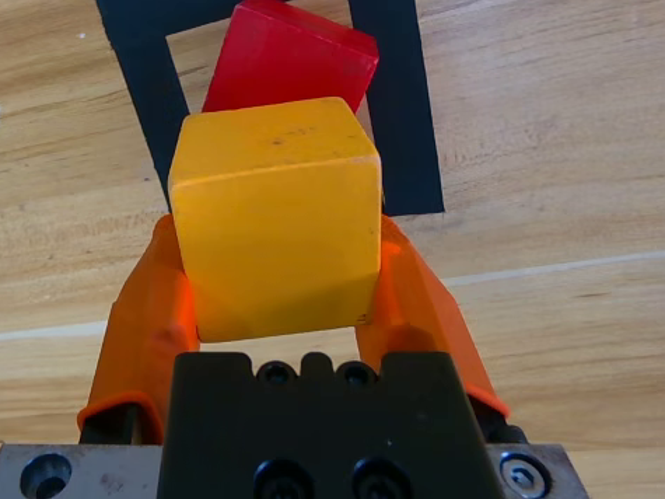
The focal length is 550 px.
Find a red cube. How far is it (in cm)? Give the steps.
Position in the image: (289, 63)
Opposite edges: (222, 49), (365, 94)
Apparent size = sqrt((365 - 222)**2 + (94 - 49)**2) = 150 px
True size ~ 4.0 cm
Depth = focal length * true size / apparent size = 550 * 4.0 / 150 = 14.7 cm
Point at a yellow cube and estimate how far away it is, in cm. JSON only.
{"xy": [275, 212], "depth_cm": 11.2}
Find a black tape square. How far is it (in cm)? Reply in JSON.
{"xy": [130, 21], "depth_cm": 18.8}
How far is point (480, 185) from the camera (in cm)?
18.9
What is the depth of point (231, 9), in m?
0.180
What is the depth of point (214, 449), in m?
0.069
